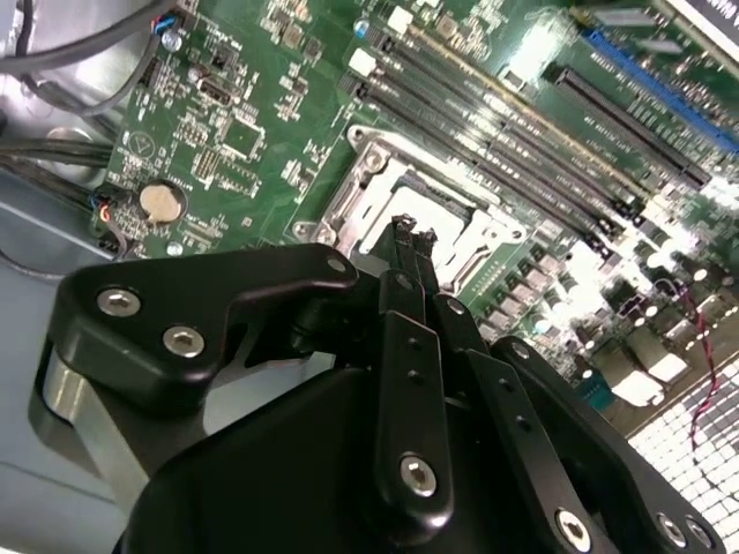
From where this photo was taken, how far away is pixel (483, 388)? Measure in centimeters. 9.1 centimeters.
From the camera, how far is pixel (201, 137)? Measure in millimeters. 213 millimeters.
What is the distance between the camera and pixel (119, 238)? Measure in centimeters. 22.4 centimeters.
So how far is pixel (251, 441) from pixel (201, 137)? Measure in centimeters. 18.1 centimeters.
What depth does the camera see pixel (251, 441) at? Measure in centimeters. 6.7 centimeters.
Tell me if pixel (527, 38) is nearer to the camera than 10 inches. Yep.
